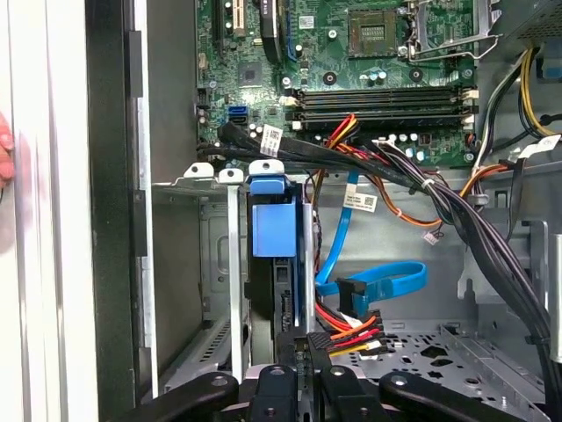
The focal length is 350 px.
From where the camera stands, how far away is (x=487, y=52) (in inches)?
11.14

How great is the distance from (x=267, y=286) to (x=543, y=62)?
12.46 inches

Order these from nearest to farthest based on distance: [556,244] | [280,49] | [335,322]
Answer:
1. [556,244]
2. [335,322]
3. [280,49]

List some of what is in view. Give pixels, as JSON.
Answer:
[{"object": "disk wire", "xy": [354, 331]}]

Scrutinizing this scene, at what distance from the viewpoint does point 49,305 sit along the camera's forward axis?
352mm

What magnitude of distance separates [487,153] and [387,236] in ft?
0.36

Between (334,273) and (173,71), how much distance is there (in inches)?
8.59

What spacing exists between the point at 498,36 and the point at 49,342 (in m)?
0.50

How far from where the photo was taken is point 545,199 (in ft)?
0.70

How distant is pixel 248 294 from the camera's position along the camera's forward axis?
0.18 meters

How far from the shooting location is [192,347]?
25.5 centimetres

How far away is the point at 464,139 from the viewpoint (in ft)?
0.99

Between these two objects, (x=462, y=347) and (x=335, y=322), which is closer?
(x=335, y=322)

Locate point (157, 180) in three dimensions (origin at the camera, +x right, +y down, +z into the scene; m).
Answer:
(-0.073, -0.020, 0.208)

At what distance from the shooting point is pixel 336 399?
9.4cm

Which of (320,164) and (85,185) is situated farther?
(85,185)

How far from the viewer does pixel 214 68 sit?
31.5 centimetres

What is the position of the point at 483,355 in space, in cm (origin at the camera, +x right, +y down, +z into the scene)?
(15.6, 10.7, 26.3)
